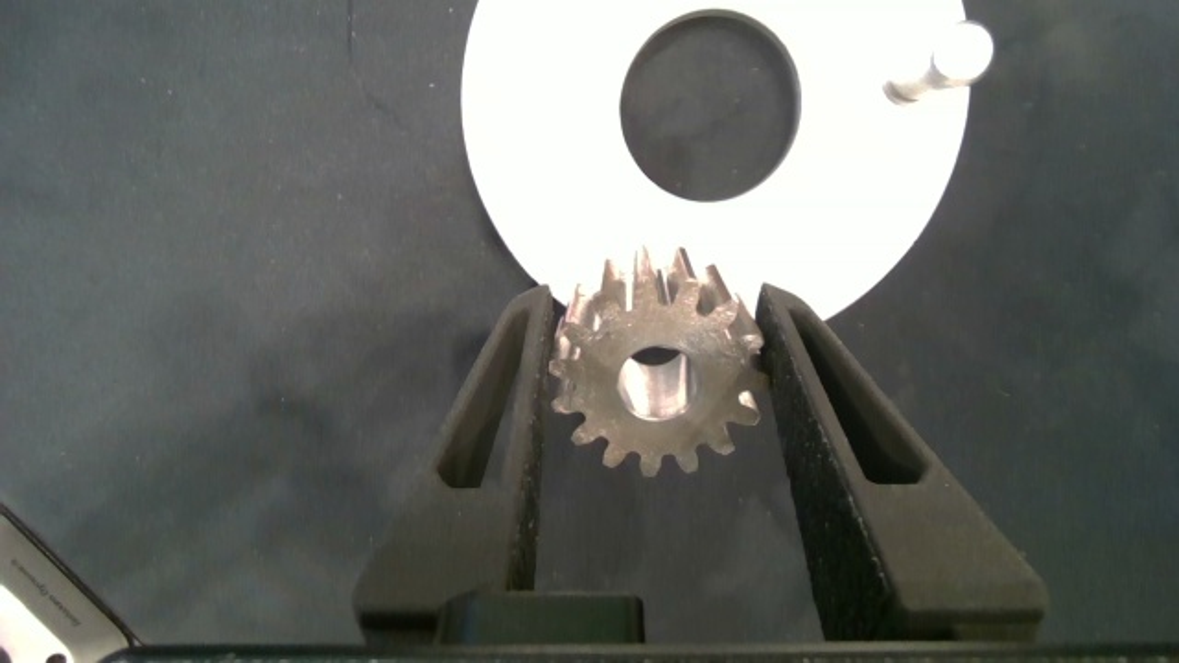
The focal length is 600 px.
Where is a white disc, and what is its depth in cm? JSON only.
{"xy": [813, 236], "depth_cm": 17.0}
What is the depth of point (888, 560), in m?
0.07
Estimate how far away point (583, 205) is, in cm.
17.1
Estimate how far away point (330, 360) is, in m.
0.19
